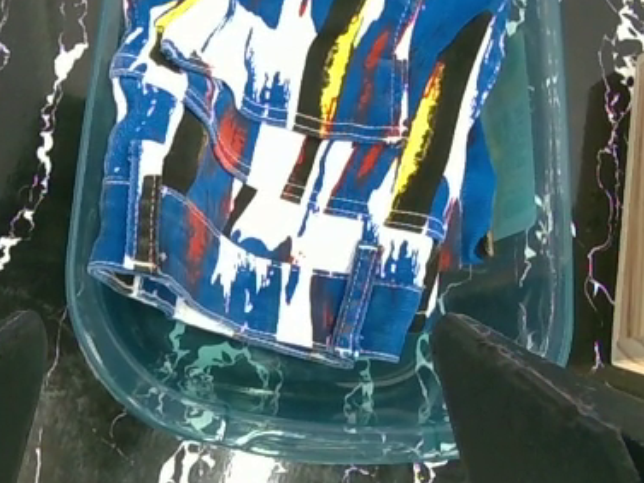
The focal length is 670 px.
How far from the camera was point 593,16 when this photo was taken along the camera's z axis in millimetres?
522

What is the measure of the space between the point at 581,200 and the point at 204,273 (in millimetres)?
292

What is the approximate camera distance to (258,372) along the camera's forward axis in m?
0.380

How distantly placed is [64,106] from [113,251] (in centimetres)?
16.1

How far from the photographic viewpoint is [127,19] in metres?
0.301

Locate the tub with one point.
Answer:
[537, 340]

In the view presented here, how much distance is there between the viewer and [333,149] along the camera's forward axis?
36.8 centimetres

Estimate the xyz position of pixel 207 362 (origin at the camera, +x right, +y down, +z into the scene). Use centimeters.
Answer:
(-6.5, 6.8, 37.1)

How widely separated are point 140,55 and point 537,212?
22.1 centimetres

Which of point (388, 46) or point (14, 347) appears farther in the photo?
point (388, 46)

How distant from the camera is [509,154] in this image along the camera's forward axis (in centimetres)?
39.8

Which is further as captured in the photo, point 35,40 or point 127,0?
point 35,40

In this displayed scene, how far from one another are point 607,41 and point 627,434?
0.500 m

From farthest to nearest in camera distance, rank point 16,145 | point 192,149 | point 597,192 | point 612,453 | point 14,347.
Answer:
point 597,192 > point 16,145 > point 192,149 > point 14,347 > point 612,453

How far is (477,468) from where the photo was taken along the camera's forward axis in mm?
127

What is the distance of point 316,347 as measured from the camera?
1.119 ft

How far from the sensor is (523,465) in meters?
0.107

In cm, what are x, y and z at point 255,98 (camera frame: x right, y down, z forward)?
(-3.7, -8.0, 36.8)

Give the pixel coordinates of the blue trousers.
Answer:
(294, 101)
